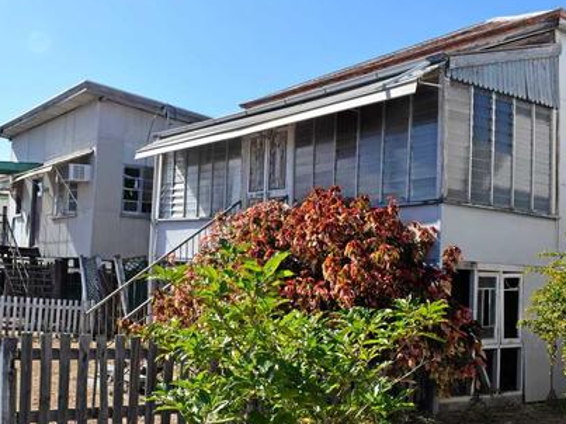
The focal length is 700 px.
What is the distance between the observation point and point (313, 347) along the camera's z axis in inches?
170

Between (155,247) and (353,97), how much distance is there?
23.1 ft

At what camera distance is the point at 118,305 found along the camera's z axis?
1784 centimetres

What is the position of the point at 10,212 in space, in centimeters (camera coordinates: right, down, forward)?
(-1037, 4, 2592)

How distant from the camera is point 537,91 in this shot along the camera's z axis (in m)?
11.1

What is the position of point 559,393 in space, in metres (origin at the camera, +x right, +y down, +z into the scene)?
(4.24, 2.79, 11.29)

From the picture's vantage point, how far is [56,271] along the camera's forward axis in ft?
70.2

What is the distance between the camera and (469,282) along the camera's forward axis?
10119 millimetres

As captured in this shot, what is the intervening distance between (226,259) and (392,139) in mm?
6127

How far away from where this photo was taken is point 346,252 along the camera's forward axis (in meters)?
8.71

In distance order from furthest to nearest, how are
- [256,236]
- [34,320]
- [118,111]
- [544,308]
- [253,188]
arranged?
[118,111], [34,320], [253,188], [256,236], [544,308]

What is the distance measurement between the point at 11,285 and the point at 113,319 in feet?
21.3

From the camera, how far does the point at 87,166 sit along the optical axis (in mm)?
19274

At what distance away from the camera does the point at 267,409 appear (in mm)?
4238

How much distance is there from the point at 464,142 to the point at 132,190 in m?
12.1

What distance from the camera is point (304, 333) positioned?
14.9ft

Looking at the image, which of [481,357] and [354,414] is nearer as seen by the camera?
[354,414]

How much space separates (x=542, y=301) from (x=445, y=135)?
2.75 m

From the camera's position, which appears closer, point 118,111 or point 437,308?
point 437,308

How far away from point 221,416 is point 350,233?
498 cm

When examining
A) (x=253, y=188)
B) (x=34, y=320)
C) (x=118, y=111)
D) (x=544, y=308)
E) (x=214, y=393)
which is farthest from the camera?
(x=118, y=111)

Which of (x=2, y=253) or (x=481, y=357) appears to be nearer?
(x=481, y=357)

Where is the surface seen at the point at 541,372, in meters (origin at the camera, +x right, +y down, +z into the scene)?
(3.88, 2.42, 11.05)
